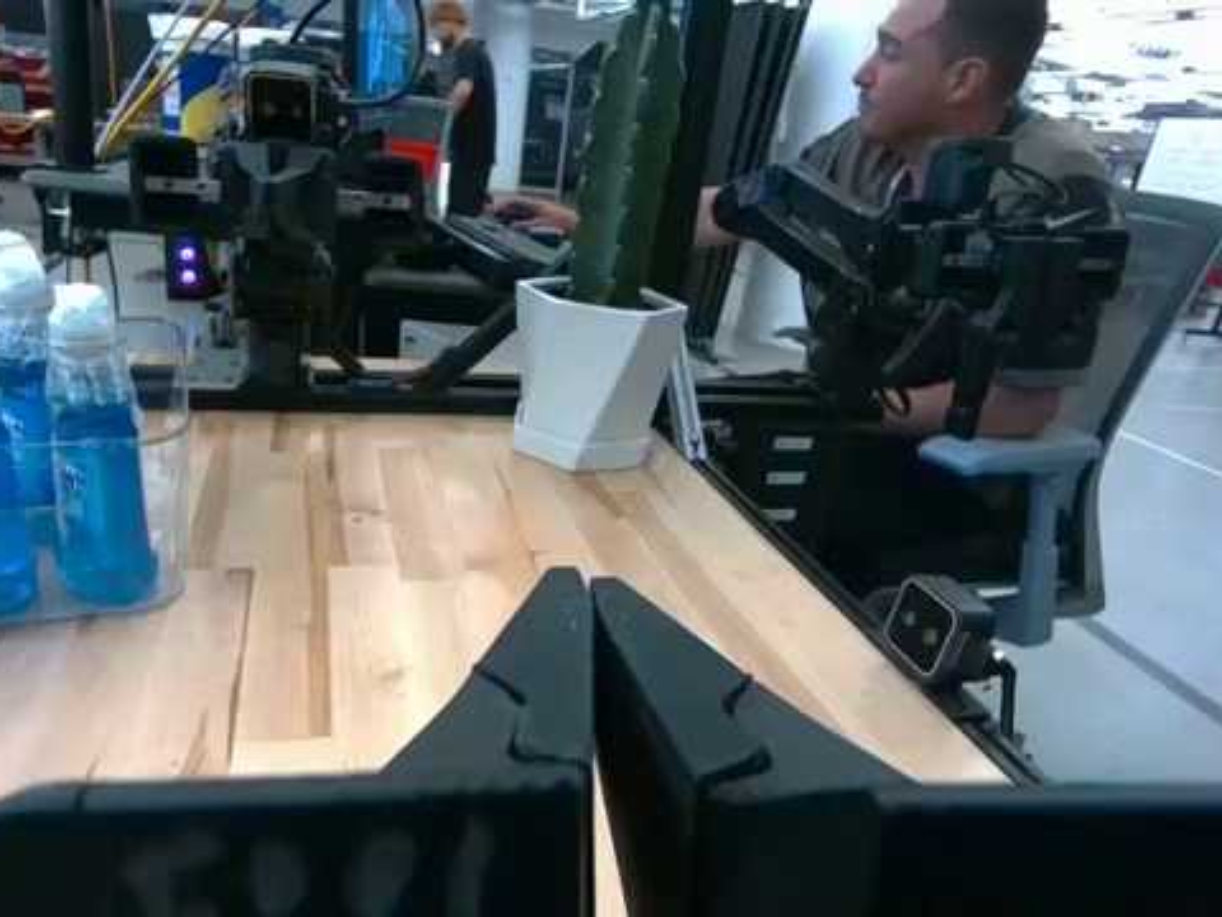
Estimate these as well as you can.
Operator: Would cropping away the left half of this picture keep the small blue bottle @ <103, 543> in view?
Robot: no
Operator: Which side, right or left, should the arm veer to avoid clipping the small blue bottle @ <103, 543>?
Robot: right
